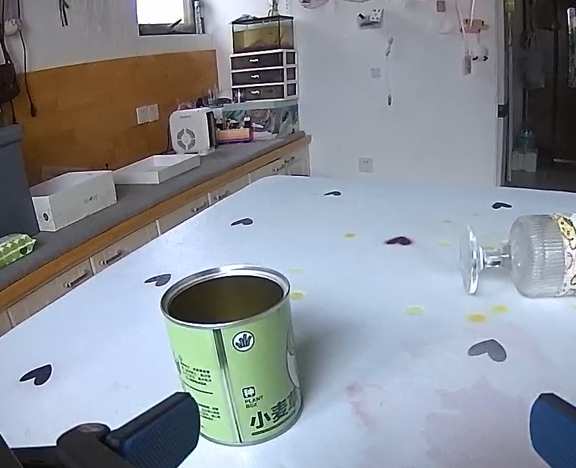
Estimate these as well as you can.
larger camera distance point (553, 31) or point (104, 279): point (553, 31)
camera-to-counter @ (125, 221) distance (feet): 5.0
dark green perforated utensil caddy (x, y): dark green perforated utensil caddy not found
distance from camera to the green tin (feet): 0.8
